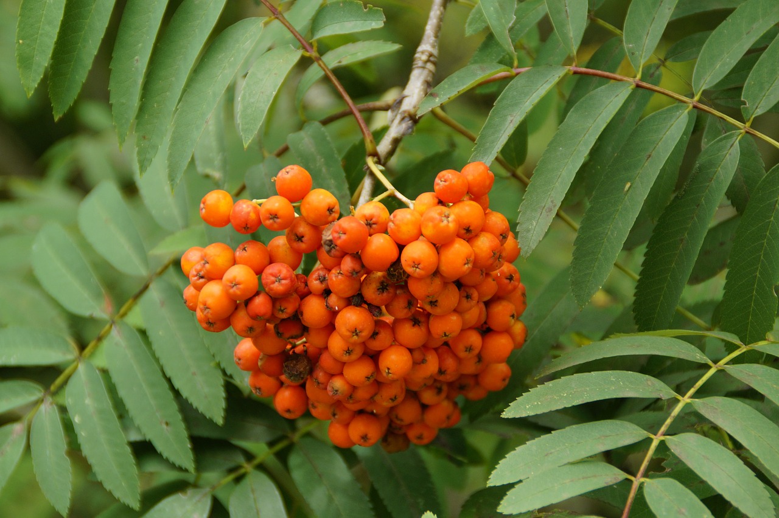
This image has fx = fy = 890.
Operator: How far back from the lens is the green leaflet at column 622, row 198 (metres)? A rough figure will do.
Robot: ~0.23 metres
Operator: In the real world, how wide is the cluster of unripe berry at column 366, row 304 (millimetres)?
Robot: ~83 millimetres
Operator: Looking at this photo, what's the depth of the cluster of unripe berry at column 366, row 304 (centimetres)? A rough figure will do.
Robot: ~22 centimetres
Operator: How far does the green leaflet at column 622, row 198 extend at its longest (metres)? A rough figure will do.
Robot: ~0.05 metres
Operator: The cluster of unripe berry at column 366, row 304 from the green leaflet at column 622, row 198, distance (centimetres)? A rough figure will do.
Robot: ~7 centimetres
